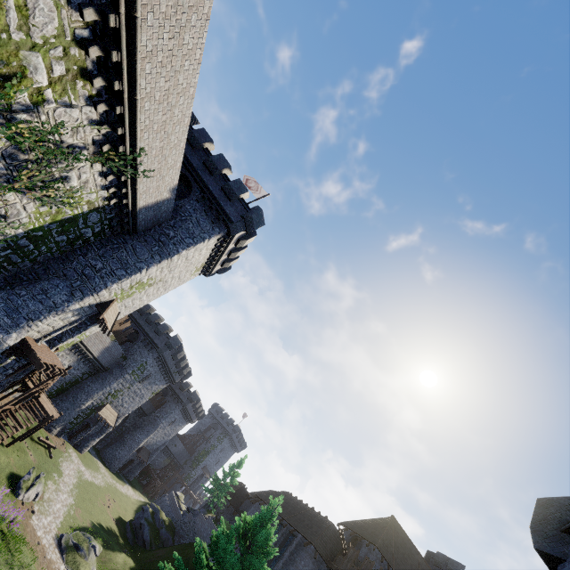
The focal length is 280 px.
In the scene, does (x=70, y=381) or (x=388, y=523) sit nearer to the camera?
(x=70, y=381)

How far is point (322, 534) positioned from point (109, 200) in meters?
36.2

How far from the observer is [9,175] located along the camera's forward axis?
10461 mm

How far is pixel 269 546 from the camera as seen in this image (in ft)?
48.6

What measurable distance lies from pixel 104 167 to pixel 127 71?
501 cm

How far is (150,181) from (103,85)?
560cm

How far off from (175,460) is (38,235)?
227 ft

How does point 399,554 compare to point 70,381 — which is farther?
point 399,554

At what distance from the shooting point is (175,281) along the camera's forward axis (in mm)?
26266

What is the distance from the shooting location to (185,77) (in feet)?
35.7

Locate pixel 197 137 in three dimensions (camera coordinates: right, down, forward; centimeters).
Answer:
(-697, -1172, 2266)

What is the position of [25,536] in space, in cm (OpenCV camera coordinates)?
(-1613, 1563, 1770)

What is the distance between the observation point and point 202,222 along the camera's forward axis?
21.6 meters

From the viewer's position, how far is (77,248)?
56.7 feet

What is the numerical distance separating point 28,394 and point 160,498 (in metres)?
41.9

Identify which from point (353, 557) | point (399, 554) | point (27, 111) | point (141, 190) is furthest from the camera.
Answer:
point (399, 554)

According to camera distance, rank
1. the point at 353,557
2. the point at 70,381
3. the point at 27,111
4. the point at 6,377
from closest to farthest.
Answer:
1. the point at 27,111
2. the point at 6,377
3. the point at 353,557
4. the point at 70,381

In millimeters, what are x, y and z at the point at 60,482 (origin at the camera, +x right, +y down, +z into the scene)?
(-21416, 18786, 27141)

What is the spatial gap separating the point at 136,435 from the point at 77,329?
124ft

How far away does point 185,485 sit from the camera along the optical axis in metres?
64.3

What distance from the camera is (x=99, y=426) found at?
39.4 meters

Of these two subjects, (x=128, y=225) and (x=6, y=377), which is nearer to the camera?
(x=128, y=225)

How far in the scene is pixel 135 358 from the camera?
128 feet
